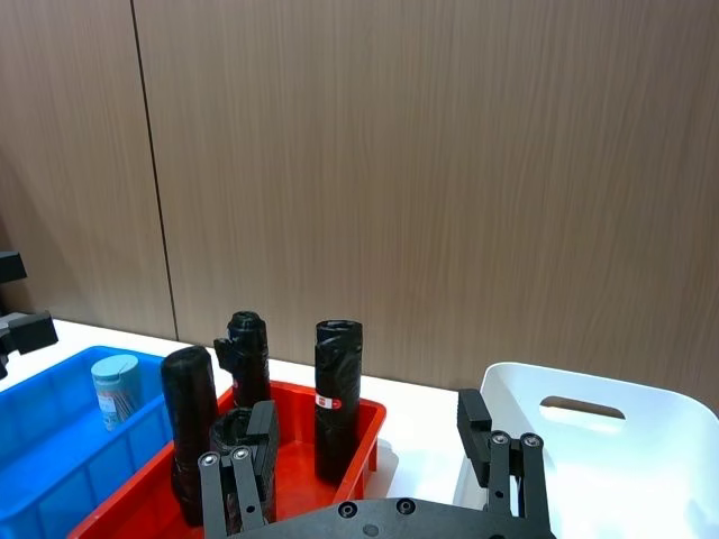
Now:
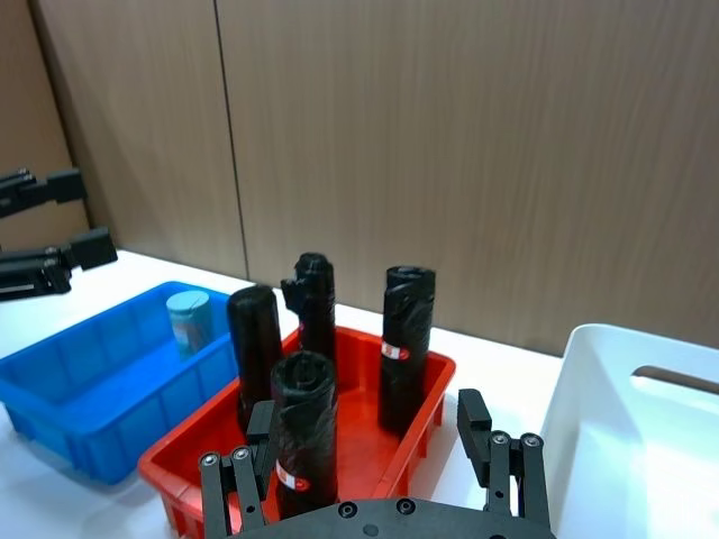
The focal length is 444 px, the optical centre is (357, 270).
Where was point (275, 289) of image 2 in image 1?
[208, 348]
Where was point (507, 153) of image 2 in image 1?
[419, 213]
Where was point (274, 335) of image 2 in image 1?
[210, 394]
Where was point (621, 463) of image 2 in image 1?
hidden
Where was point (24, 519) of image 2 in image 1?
out of view
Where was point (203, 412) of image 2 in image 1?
[137, 480]
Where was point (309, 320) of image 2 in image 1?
[243, 377]
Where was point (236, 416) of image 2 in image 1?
[170, 482]
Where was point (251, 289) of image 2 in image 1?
[185, 350]
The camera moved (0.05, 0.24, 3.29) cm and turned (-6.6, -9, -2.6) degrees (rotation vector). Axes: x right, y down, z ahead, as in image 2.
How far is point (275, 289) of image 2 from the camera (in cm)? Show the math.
Match in image 1: (208, 348)
Lens distortion: small
Without the rotation = (208, 348) rotated by (6.6, 9, 2.6) degrees = (282, 289)
Disparity in x = 282 - 275 = 7 px, too small to triangulate
Depth: about 73.8 cm
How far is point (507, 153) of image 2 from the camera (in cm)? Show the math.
Match in image 1: (419, 213)
Lens distortion: small
Without the rotation = (419, 213) rotated by (6.6, 9, 2.6) degrees = (499, 162)
Disparity in y = 162 - 153 = 9 px, too small to triangulate
Depth: about 49.6 cm
